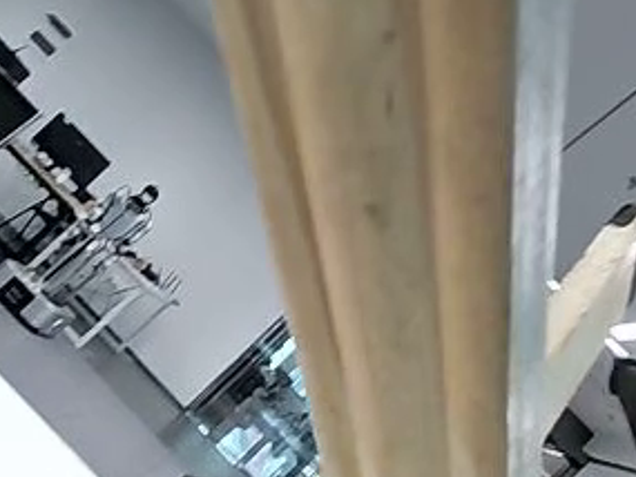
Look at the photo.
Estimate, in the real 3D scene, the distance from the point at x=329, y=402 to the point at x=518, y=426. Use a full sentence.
The point at x=518, y=426 lies at a distance from the point at x=329, y=402 of about 36 millimetres.
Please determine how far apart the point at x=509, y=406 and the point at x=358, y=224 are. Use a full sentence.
The vector from the point at x=509, y=406 to the point at x=358, y=224 has a length of 43 millimetres.
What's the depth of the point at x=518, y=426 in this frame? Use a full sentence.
Relative to the camera, the point at x=518, y=426 sits at a depth of 124 millimetres.
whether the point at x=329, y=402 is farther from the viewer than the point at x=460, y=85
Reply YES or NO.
YES.
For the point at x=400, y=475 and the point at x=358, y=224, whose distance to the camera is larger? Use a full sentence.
Depth comparison of the point at x=400, y=475 and the point at x=358, y=224: the farther is the point at x=400, y=475.
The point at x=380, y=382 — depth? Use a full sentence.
From the lens, the point at x=380, y=382 is about 123 millimetres away.
